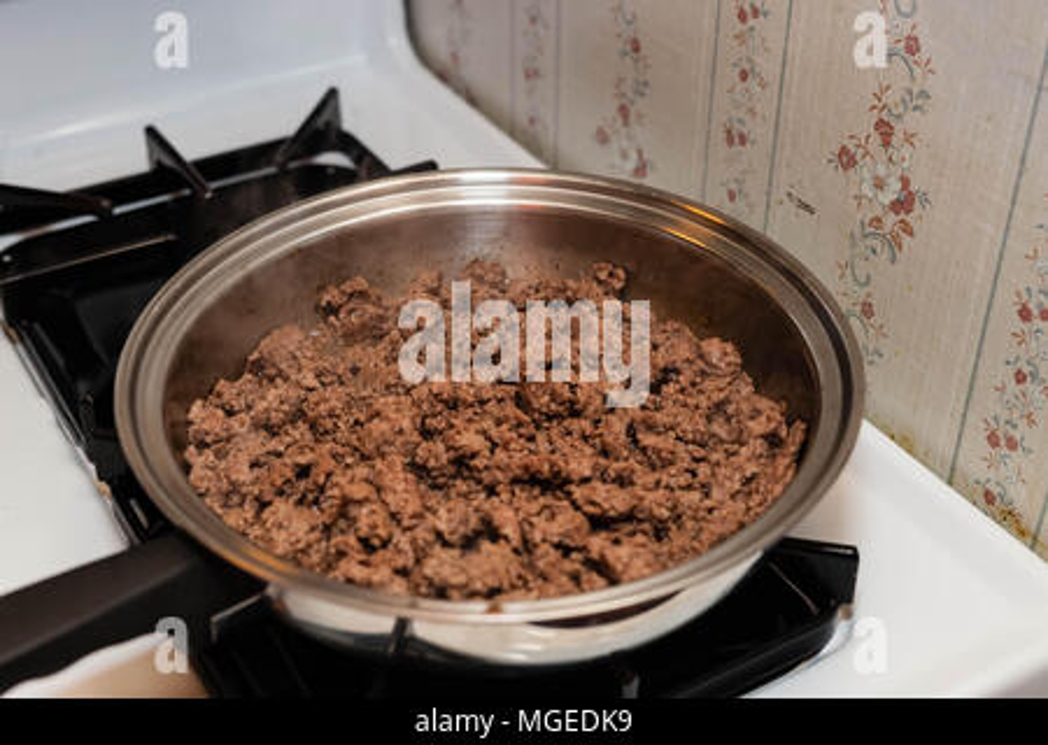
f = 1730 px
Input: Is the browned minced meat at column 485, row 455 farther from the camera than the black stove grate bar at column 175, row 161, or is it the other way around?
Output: the black stove grate bar
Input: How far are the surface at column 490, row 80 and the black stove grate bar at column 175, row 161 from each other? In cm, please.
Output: 19.9 cm
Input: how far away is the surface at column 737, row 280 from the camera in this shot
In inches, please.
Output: 29.4 in
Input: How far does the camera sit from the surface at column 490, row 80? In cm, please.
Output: 100.1 cm
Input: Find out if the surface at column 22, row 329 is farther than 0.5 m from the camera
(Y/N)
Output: Y
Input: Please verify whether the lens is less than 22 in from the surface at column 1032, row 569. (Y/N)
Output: N
